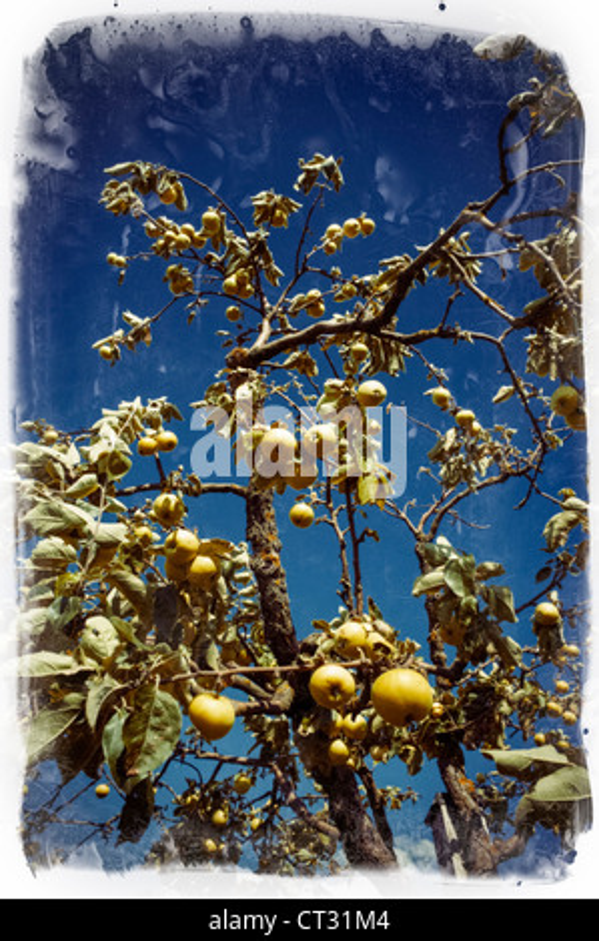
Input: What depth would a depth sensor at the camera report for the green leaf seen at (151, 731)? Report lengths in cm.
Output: About 53.4 cm from the camera.
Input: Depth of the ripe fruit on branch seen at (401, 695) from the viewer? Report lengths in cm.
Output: The depth is 64.6 cm.
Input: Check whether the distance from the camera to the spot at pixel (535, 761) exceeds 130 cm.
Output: no
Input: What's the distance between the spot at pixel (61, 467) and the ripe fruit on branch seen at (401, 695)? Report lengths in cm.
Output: 54.9 cm
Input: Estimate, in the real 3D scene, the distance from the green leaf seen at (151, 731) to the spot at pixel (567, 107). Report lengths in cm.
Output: About 90.1 cm.
